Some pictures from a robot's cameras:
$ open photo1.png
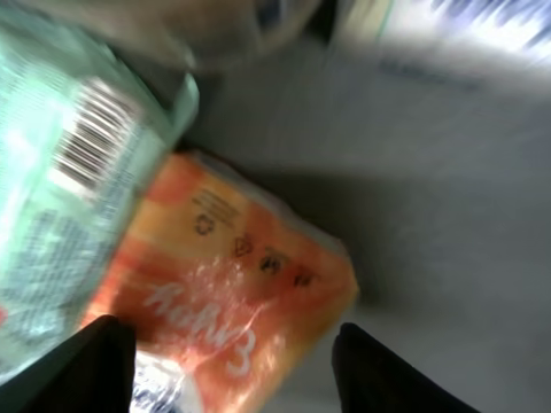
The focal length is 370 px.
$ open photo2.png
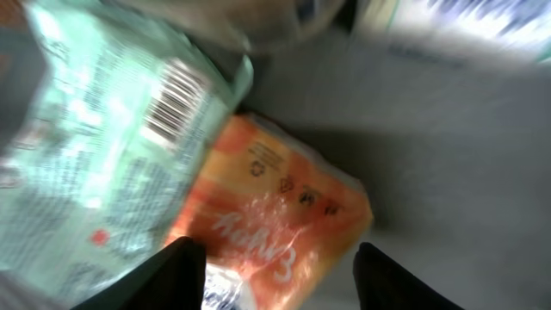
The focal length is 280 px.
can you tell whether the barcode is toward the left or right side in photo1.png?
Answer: Left
